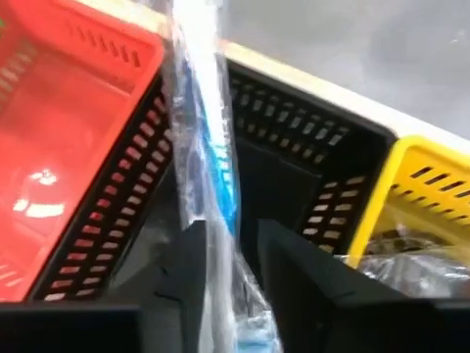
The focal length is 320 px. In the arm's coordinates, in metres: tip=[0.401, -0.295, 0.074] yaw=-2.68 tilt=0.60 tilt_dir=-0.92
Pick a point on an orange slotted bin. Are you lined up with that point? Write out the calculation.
Orange slotted bin: pixel (25, 76)
Going straight down, the gripper lands at: (242, 237)
Error right in the image ≈ -0.138 m
Error up in the image ≈ 0.101 m
Image right, in the arm's axes = (cos(yaw), sin(yaw)) = (cos(-2.68), sin(-2.68)) = (-0.895, -0.445)
Image up, in the arm's axes = (-sin(yaw), cos(yaw)) = (0.445, -0.895)
Move = error right × image right + error up × image up = -0.138 × (-0.895, -0.445) + 0.101 × (0.445, -0.895) = (0.168, -0.029) m
New position = tip + move = (0.401, -0.295) + (0.168, -0.029) = (0.569, -0.324) m
Distance to move = √(0.168² + (-0.029)²) = 0.170 m
Lined up (within 0.02 m)? 0.170 ≥ 0.02, so no
